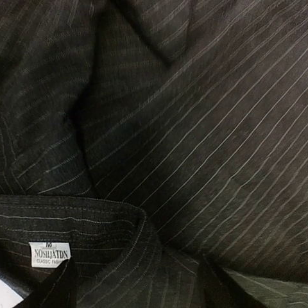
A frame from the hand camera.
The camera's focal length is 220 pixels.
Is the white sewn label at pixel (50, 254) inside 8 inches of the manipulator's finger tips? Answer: Yes
